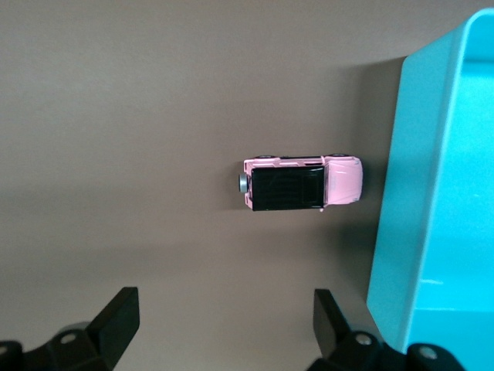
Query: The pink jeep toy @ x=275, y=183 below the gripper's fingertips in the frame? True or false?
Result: False.
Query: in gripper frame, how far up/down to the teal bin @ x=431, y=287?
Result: It's 9.0 cm down in the gripper's frame.
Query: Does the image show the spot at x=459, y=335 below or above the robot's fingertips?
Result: The spot at x=459, y=335 appears below the robot's fingertips in the image.
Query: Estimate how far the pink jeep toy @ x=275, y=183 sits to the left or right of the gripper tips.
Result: It comes to 3.8 cm to the right.
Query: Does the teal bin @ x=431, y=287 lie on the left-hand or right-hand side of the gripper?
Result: Confirmed: right.
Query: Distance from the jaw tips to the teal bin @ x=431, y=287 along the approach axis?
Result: 19.6 cm forward.
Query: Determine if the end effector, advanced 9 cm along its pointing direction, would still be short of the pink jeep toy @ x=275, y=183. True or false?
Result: true
